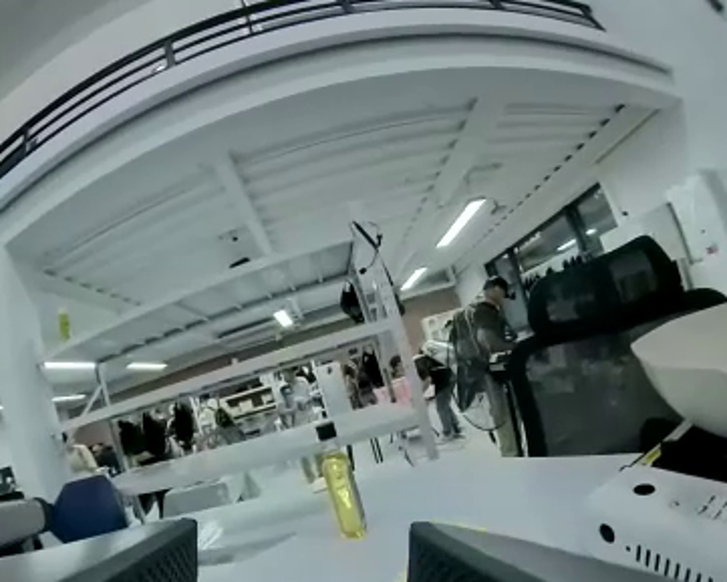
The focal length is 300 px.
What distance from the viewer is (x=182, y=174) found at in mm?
1878

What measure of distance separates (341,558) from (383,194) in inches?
129.45

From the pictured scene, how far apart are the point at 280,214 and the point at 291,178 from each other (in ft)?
1.741

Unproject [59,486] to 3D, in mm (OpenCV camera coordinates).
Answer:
(-1623, 955, 898)

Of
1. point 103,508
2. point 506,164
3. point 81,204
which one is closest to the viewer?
point 103,508

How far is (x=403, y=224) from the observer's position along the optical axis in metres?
4.299

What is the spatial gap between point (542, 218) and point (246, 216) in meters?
3.945

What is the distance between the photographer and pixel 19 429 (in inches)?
34.17

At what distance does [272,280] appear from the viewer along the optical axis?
5.170ft

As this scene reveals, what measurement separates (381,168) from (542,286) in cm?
239.8

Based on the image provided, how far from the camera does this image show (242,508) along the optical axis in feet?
4.654

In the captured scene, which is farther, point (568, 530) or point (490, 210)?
point (490, 210)

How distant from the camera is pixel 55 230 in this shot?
1.375m

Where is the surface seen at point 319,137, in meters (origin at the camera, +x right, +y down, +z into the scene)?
(-0.283, -1.116, 2.201)

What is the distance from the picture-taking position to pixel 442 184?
10.803 ft

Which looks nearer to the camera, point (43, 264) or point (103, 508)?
point (103, 508)

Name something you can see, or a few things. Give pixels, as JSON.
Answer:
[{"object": "stove", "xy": [709, 514]}]

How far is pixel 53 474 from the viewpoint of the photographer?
0.903 meters
